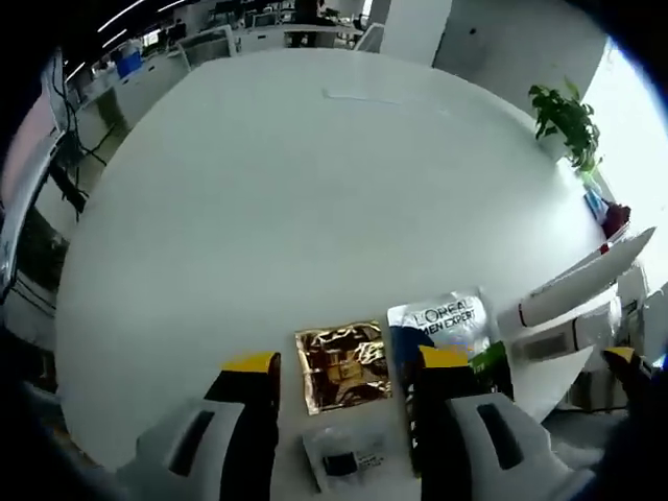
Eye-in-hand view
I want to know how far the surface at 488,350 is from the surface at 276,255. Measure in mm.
215 millimeters

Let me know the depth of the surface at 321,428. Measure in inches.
4.7 inches

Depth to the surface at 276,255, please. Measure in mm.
182 millimeters

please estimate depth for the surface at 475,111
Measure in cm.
46.5 centimeters

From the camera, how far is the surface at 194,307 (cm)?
15.0 centimeters

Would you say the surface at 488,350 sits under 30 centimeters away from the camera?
yes

